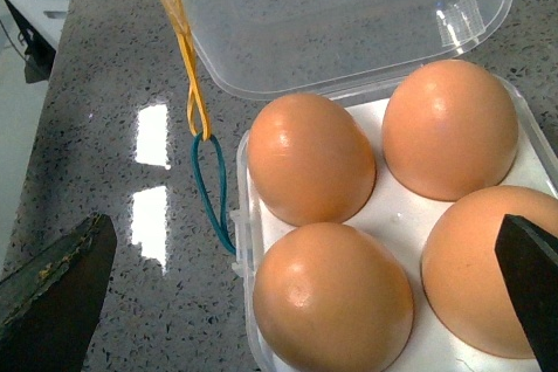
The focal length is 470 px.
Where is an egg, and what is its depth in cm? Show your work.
Position in the image: (332, 293)
Edges: (260, 266), (407, 340)
Apparent span = √((407 - 260)² + (340 - 266)²) = 165 px
True span ≈ 4.3 cm
Depth = focal length × true span / apparent span = 470 × 4.3 / 165 = 12.2 cm
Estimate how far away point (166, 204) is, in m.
0.210
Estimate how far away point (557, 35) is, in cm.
21.1
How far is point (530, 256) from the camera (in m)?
0.089
